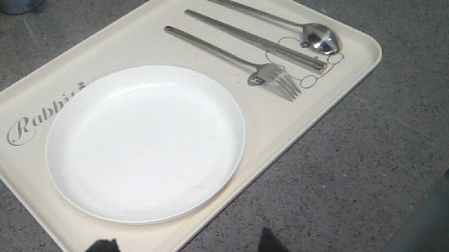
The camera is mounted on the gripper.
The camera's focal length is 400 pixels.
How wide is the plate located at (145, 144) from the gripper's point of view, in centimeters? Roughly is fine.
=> around 18cm
